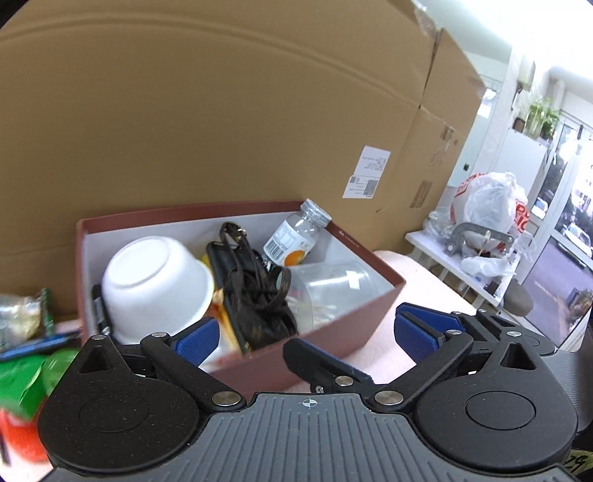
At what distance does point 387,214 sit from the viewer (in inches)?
23.33

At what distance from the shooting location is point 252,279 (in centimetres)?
28.2

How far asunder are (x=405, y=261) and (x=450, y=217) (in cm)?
32.1

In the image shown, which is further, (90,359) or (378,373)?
(378,373)

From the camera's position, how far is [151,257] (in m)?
0.220

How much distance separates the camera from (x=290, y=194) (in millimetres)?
382

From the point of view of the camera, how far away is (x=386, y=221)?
0.609 meters

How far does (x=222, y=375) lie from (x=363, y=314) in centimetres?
14.6

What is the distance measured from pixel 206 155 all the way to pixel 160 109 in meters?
0.075

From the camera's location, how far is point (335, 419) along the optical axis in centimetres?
5.4

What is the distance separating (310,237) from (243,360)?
21.1 cm

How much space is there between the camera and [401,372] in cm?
32.2

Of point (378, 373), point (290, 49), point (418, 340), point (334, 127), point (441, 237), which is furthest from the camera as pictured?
point (441, 237)

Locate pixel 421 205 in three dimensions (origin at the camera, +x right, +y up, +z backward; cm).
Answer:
(30.9, 12.1, -68.7)

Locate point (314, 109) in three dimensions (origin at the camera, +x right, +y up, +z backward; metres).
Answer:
(0.012, 0.177, -0.317)

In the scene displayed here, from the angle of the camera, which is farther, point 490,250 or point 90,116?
point 490,250

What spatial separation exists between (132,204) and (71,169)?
0.080 meters

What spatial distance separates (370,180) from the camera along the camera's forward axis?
47.5cm

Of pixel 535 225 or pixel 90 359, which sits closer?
pixel 90 359

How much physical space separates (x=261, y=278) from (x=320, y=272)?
0.063m

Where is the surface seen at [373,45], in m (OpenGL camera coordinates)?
(0.095, 0.284, -0.300)

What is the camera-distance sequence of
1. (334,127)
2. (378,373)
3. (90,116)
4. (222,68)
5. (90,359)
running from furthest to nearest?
(334,127) > (378,373) > (222,68) > (90,116) > (90,359)

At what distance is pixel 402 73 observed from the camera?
0.362 metres
